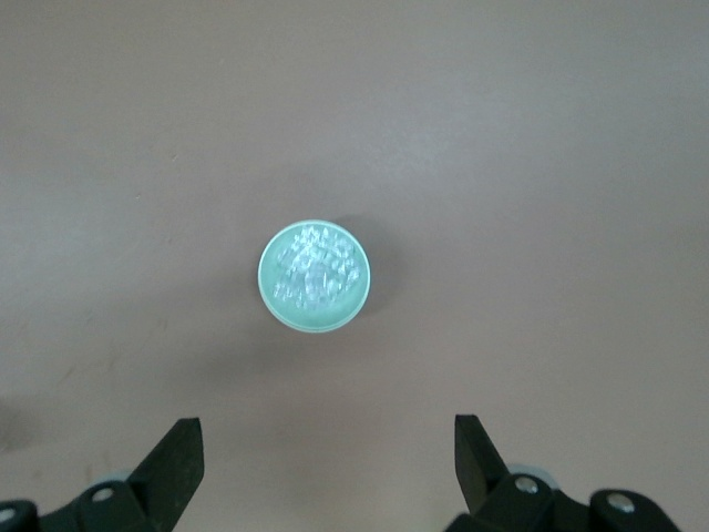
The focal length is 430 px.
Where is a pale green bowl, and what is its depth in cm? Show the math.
Position in the image: (326, 318)
Edge pixels: (258, 275), (369, 275)
Size in pixels = 369 - 258 = 111 px
Physical size ≈ 13.4 cm
Distance from the camera = focal length * physical size / size in pixels = 430 * 13.4 / 111 = 51.9 cm
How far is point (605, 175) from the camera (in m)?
0.54
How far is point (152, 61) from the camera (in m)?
0.52
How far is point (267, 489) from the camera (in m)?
0.61
